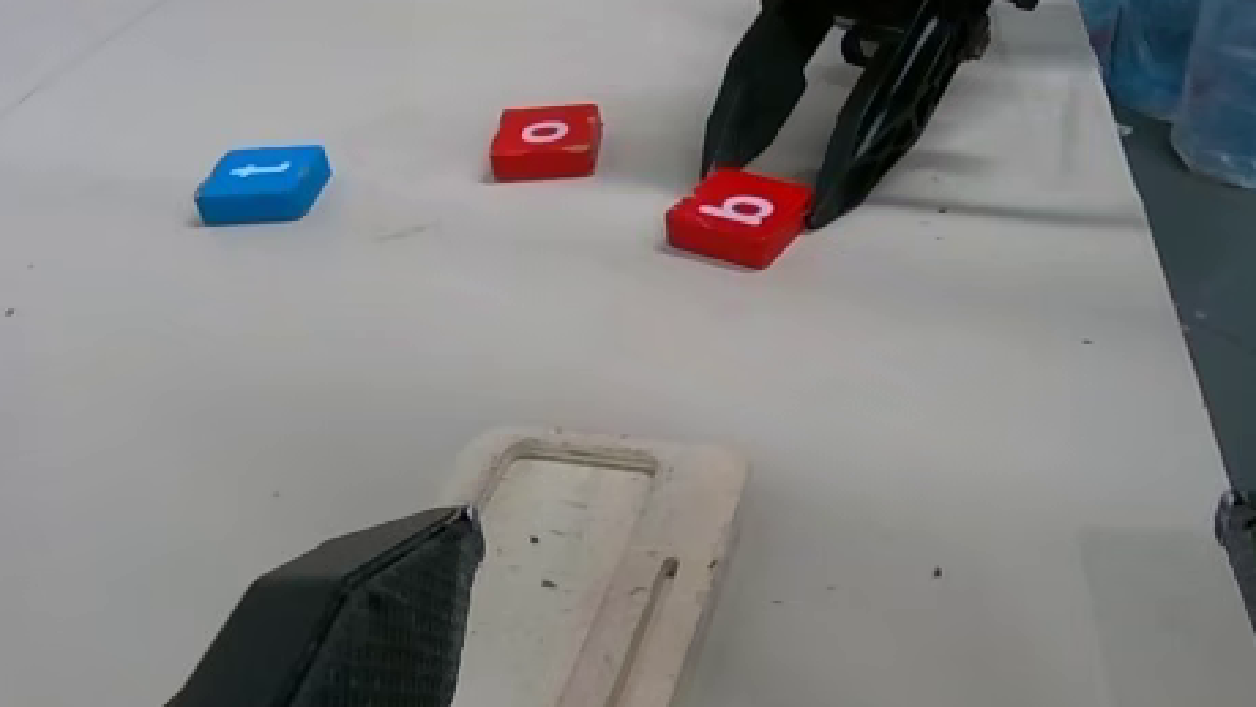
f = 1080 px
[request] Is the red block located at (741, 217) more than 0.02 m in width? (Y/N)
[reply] Y.
